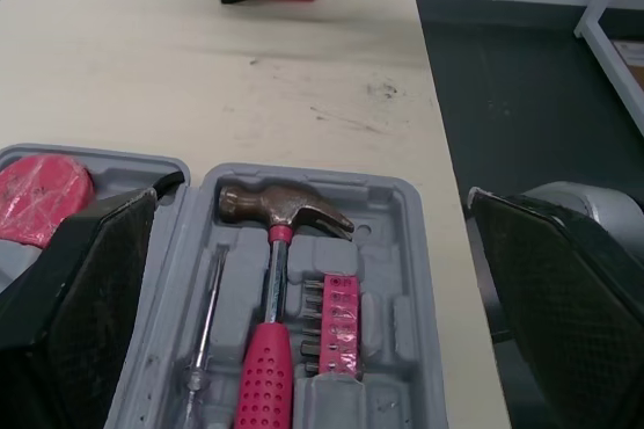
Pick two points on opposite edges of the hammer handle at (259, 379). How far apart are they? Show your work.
Real span: about 2.1 cm
Opposite edges: (241, 378), (292, 381)
Span in pixels = sqrt((292 - 241)^2 + (381 - 378)^2) = 51 px
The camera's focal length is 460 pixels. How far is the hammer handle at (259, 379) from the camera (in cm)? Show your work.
Distance from the camera = focal length * real span / span in pixels = 460 * 2.1 / 51 = 18.9 cm
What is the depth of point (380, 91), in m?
0.34
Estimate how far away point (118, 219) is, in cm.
7.8
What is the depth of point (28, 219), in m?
0.23
